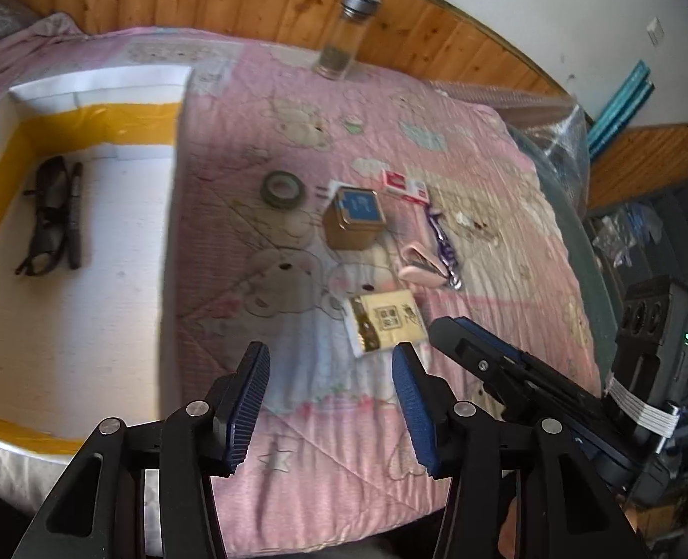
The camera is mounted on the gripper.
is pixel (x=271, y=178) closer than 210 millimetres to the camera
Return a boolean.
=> False
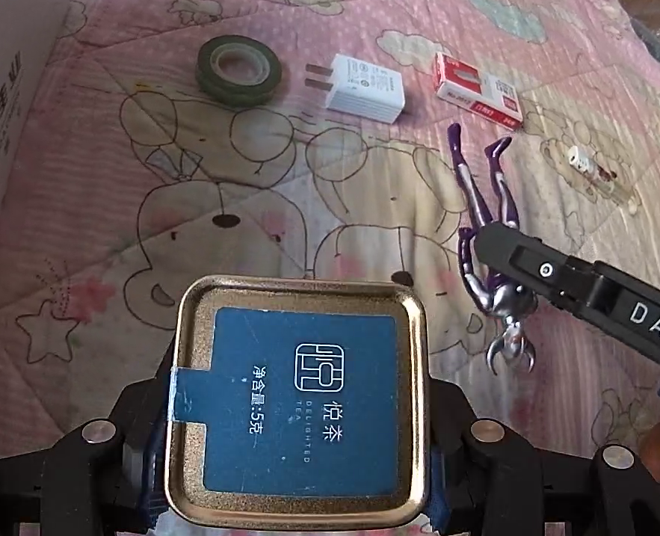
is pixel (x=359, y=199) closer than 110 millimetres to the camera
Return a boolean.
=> False
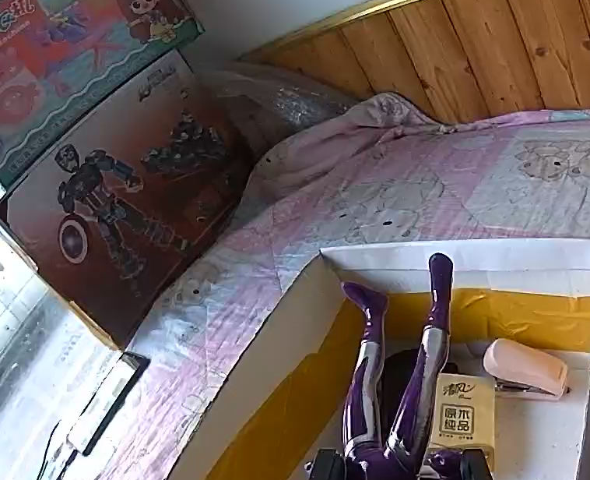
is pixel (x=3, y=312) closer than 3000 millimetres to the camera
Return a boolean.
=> False
